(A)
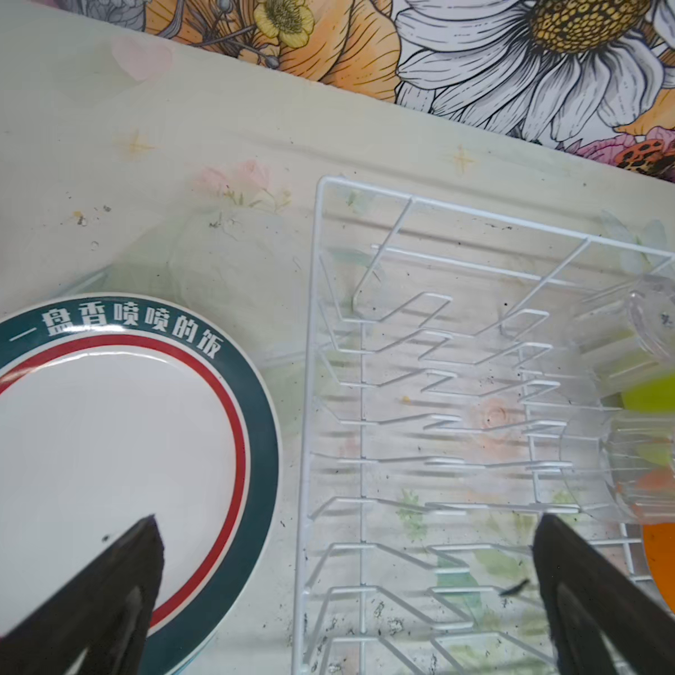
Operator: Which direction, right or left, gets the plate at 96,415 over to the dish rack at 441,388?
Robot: right
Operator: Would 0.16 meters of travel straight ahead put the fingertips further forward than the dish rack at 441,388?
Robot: no
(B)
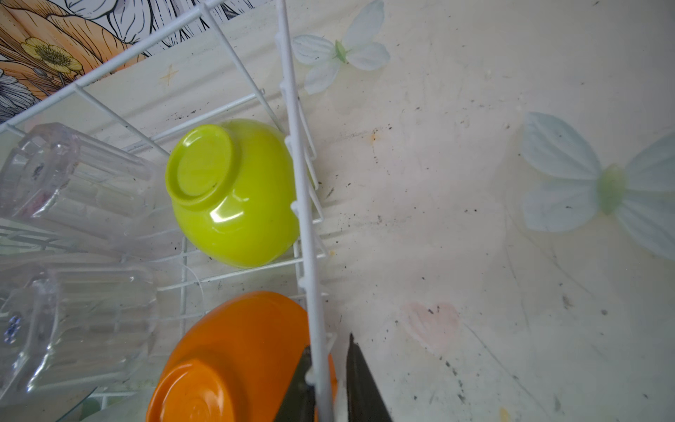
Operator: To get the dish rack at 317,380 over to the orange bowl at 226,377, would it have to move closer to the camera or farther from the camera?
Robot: farther
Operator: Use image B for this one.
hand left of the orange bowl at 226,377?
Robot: no
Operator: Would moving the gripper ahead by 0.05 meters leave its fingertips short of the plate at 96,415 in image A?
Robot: yes
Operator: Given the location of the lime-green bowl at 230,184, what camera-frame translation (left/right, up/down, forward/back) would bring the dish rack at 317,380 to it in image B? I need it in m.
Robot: 0.052 meters to the left, 0.065 meters up, 0.062 meters forward
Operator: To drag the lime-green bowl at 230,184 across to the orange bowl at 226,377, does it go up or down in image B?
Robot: down
